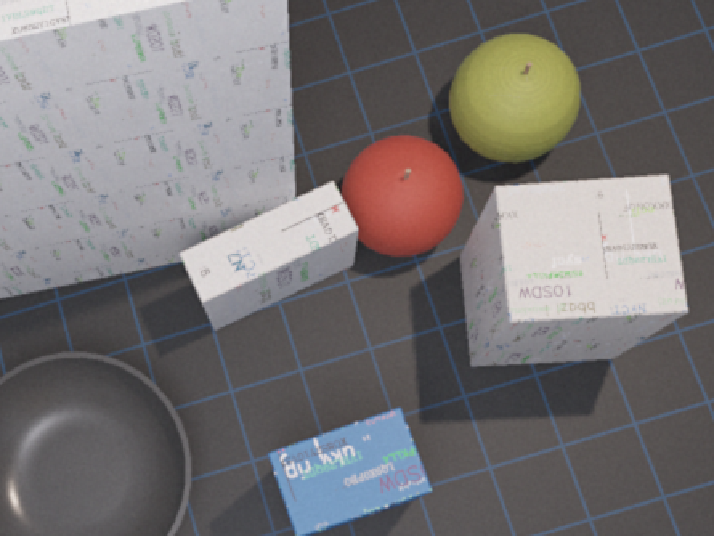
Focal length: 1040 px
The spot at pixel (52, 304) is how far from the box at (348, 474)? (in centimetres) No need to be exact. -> 22 centimetres.
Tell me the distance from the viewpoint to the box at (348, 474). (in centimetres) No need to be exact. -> 49 centimetres.
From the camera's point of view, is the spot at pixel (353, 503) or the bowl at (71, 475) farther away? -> The bowl at (71, 475).
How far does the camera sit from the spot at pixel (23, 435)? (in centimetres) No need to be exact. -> 57 centimetres.
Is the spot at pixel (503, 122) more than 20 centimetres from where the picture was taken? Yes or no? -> Yes.
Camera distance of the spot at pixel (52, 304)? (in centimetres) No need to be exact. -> 60 centimetres.
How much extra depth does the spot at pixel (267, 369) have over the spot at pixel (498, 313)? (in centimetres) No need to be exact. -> 8 centimetres.
